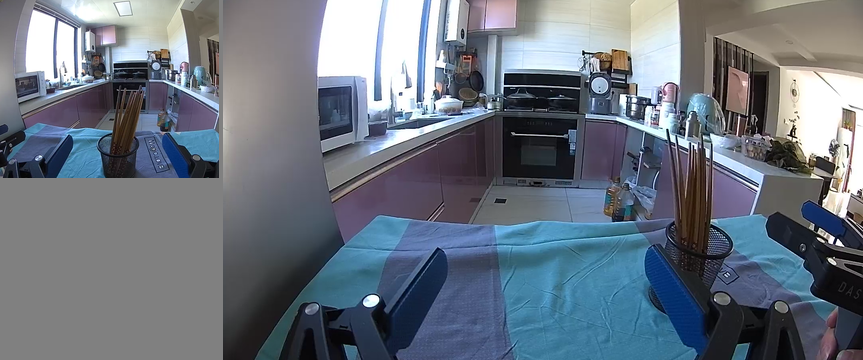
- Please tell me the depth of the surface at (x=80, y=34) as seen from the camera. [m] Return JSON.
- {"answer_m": 2.37}
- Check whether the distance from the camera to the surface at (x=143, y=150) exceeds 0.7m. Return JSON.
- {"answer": false}
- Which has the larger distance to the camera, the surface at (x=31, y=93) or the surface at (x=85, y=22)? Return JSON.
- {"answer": "surface at (x=85, y=22)"}
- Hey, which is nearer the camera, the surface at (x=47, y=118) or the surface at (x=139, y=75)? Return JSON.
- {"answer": "surface at (x=47, y=118)"}
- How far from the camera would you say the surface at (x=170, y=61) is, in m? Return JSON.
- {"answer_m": 2.52}
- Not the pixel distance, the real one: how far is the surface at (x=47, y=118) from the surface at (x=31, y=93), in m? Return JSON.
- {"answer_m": 0.29}
